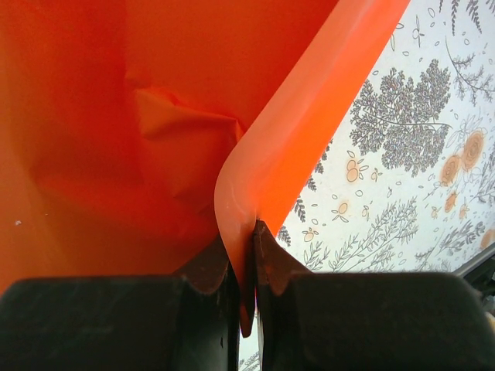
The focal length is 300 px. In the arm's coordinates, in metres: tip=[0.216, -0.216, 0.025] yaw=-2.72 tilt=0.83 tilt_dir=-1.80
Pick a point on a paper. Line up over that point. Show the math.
Paper: pixel (117, 116)
Going straight down, the gripper lands at: (228, 213)
Gap right in the picture ≈ -0.052 m
Gap up in the picture ≈ 0.052 m
Picture right, in the arm's axes = (cos(yaw), sin(yaw)) = (cos(-2.72), sin(-2.72)) = (-0.912, -0.409)
Picture up, in the arm's axes = (-sin(yaw), cos(yaw)) = (0.409, -0.912)
Move = gap right × picture right + gap up × picture up = -0.052 × (-0.912, -0.409) + 0.052 × (0.409, -0.912) = (0.069, -0.026) m
Goal = tip + move = (0.216, -0.216) + (0.069, -0.026) = (0.285, -0.242) m
Length of the move = √(0.069² + (-0.026)²) = 0.074 m
Lined up to begin with (within 0.02 m)? 0.074 ≥ 0.02, so no
